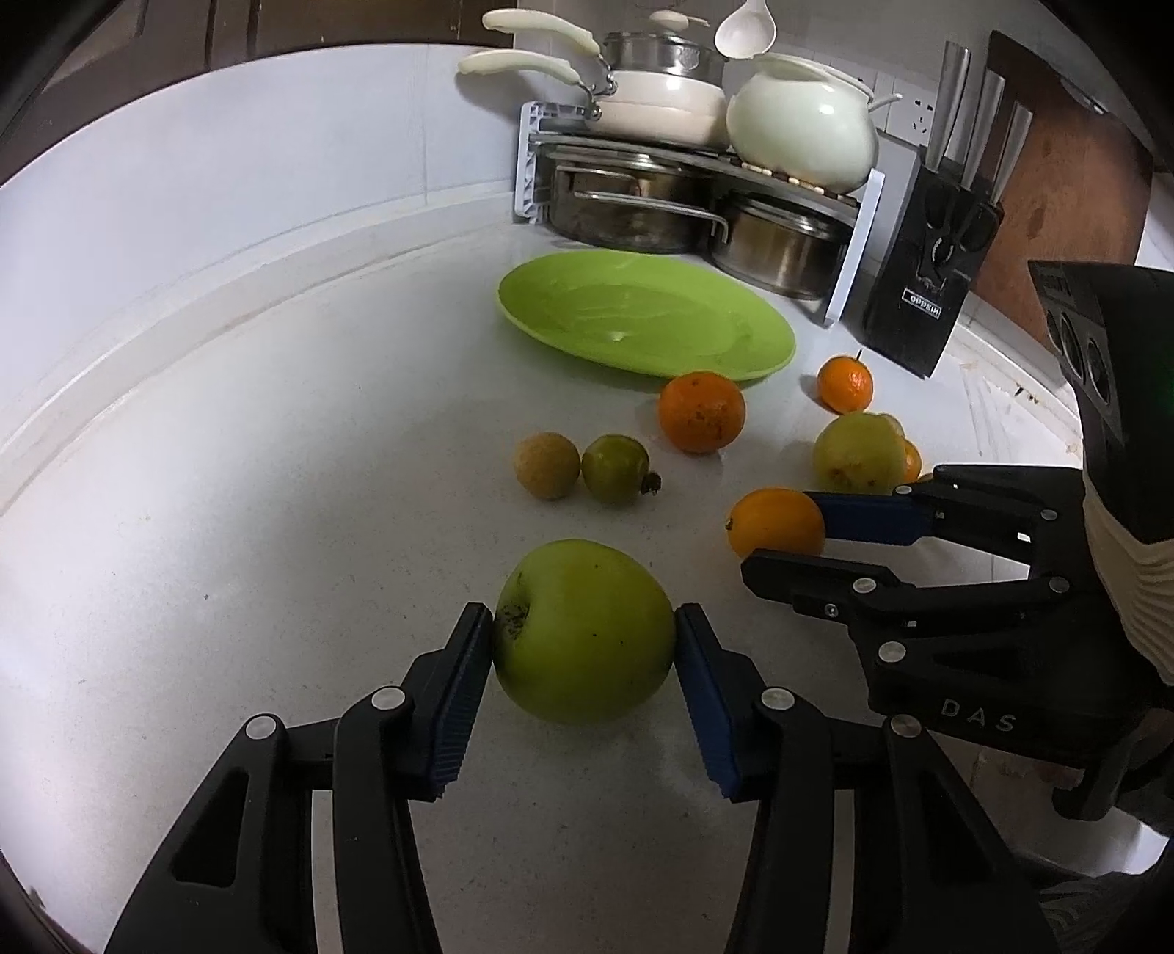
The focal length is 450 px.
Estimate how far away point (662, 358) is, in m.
0.27
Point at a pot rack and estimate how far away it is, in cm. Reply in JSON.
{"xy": [548, 124], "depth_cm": 40.5}
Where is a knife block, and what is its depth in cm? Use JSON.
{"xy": [915, 303], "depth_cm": 30.7}
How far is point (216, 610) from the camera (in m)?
0.13
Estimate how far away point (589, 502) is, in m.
0.19
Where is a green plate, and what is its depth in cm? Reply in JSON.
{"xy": [662, 316], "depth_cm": 31.9}
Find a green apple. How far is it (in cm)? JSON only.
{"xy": [585, 634], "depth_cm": 9.6}
